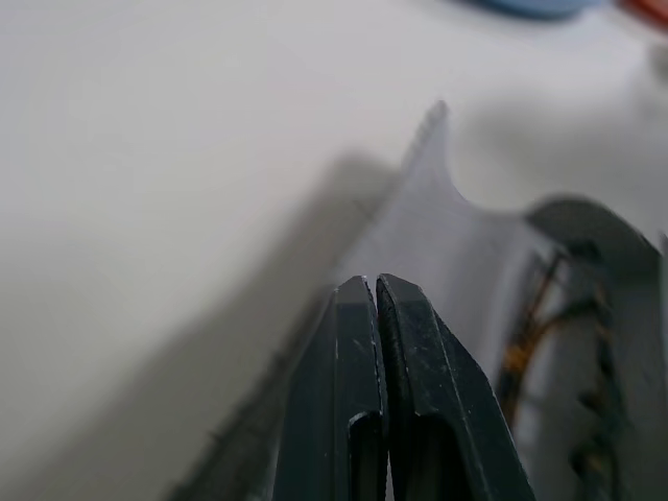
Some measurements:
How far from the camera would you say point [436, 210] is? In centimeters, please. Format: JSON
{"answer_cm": 16.3}
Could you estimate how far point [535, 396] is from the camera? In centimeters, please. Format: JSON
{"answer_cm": 12.5}
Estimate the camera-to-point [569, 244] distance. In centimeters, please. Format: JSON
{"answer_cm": 15.3}
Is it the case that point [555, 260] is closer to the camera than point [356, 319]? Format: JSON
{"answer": false}
